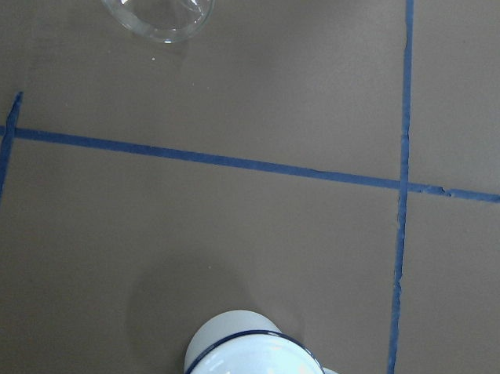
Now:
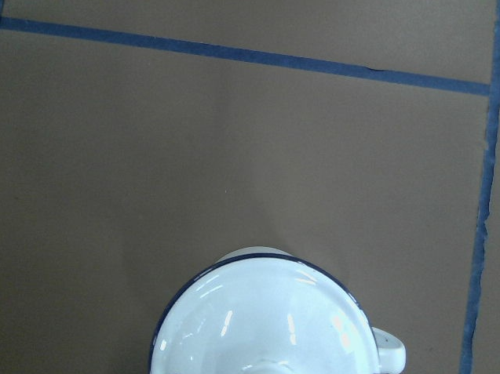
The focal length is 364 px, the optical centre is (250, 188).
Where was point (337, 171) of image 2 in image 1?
[294, 248]
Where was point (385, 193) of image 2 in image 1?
[329, 263]
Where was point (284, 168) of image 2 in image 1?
[255, 247]
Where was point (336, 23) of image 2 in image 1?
[290, 136]
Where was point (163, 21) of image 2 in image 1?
[157, 133]
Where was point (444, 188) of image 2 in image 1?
[370, 258]
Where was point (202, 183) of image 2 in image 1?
[191, 262]
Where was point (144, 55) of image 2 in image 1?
[141, 160]
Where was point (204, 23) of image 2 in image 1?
[190, 135]
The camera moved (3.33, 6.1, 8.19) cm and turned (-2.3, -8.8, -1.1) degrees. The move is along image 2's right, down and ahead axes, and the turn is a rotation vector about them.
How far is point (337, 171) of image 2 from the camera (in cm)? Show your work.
In image 1: (294, 248)
Lens distortion: small
Corrected for the turn = (294, 248) rotated by (2.3, 8.8, 1.1) degrees = (351, 236)
Disparity in y = 236 - 171 = 65 px
Pixels from centre = 236 - 188 = 48 px
Depth = (focal length · move down - pixels from centre · move ahead) / disparity = (364 · 6.1 - 48 · 8.19) / 65 = (2220.4 - 393.12) / 65 = 1827.28 / 65 = 28.1 cm
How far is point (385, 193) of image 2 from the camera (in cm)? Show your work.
In image 1: (329, 263)
Lens distortion: small
Corrected for the turn = (329, 263) rotated by (2.3, 8.8, 1.1) degrees = (388, 253)
Disparity in y = 253 - 193 = 60 px
Pixels from centre = 253 - 188 = 65 px
Depth = (focal length · move down - pixels from centre · move ahead) / disparity = (364 · 6.1 - 65 · 8.19) / 60 = (2220.4 - 532.35) / 60 = 1688.05 / 60 = 28.1 cm
